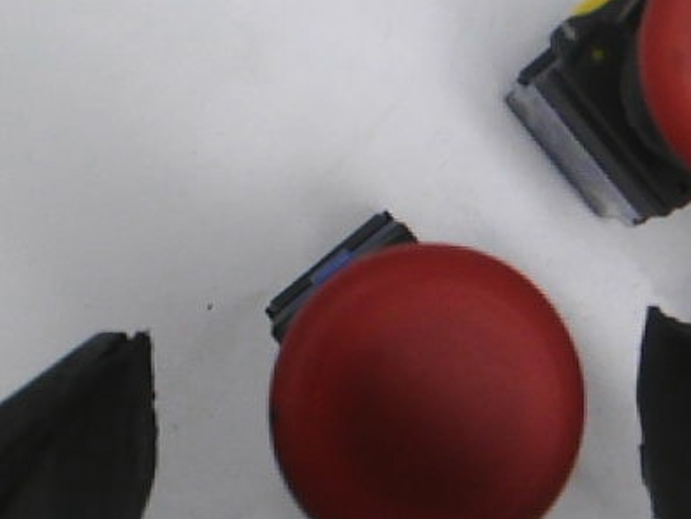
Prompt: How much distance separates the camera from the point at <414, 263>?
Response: approx. 10.4 cm

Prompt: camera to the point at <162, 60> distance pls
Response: approx. 17.6 cm

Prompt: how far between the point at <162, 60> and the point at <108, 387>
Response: approx. 9.1 cm

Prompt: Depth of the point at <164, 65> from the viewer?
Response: approx. 17.6 cm

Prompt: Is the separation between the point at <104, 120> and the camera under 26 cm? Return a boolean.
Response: true

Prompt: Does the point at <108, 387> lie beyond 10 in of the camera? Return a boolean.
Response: false

